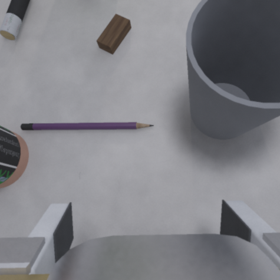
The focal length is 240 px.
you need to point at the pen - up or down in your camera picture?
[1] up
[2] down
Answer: [1]
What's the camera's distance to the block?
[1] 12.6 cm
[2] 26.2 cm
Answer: [2]
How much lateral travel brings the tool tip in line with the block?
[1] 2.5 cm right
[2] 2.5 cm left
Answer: [2]
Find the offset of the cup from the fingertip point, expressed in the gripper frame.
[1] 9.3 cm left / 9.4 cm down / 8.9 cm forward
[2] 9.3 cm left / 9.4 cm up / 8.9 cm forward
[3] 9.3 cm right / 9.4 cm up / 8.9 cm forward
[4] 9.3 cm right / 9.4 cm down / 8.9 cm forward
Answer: [3]
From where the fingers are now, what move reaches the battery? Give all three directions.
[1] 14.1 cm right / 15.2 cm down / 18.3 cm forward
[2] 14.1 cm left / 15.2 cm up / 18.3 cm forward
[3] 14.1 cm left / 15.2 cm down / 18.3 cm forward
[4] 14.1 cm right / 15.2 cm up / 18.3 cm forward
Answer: [2]
